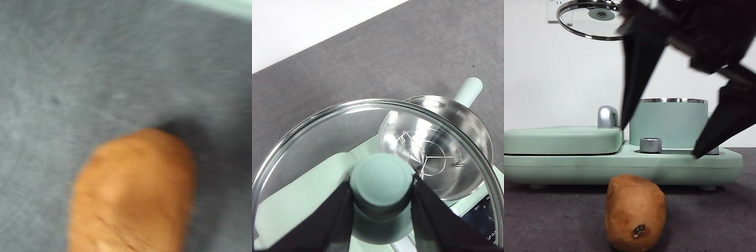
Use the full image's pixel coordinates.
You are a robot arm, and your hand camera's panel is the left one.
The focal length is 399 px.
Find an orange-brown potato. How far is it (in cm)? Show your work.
Location: (128, 225)
Edges: (68, 217), (184, 238)
Size in the image = √((184 − 68)² + (238 − 217)²) = 118 px
True size ≈ 5.1 cm
Distance = focal length × true size ÷ size in the image = 399 × 5.1 ÷ 118 = 17.2 cm
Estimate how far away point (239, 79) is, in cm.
19.0
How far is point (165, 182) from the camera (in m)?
0.163
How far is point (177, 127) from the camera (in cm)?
20.1
